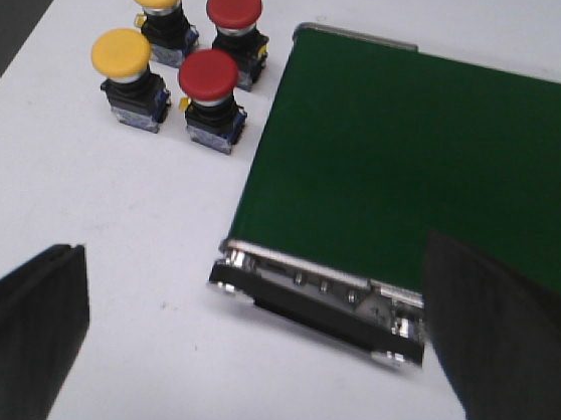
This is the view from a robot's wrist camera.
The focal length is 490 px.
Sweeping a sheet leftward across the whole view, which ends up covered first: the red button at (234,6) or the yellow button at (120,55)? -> the red button
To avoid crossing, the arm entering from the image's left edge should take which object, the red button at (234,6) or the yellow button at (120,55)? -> the yellow button
